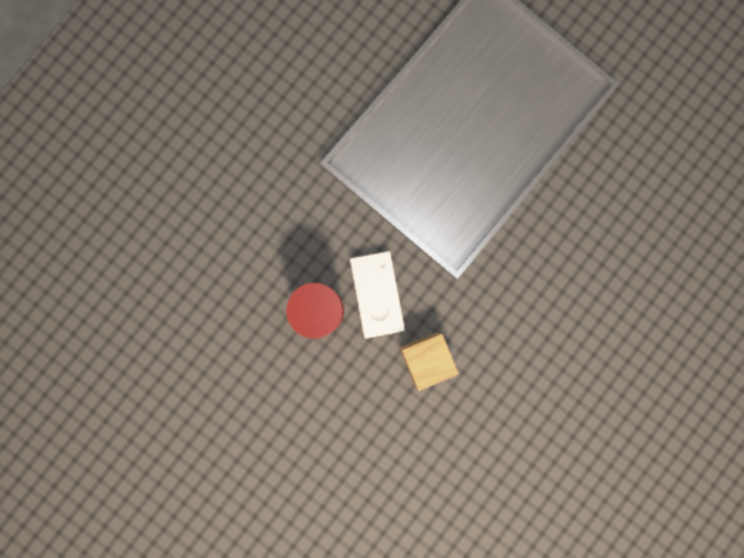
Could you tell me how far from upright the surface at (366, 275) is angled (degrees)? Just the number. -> 90
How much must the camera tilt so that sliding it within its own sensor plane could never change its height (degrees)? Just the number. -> 3
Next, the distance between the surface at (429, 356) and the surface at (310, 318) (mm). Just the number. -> 108
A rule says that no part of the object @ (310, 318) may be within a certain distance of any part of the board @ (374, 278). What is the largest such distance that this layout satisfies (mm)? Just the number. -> 13
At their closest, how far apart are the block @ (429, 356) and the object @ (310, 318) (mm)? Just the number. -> 57
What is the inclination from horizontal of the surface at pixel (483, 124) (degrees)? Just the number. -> 0
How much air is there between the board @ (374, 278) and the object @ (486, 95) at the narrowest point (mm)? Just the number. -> 20
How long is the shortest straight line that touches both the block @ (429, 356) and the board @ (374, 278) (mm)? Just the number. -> 13
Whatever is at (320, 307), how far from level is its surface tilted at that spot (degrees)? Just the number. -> 0
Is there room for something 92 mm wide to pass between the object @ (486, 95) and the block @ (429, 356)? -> no
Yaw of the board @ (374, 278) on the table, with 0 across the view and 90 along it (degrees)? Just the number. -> 79
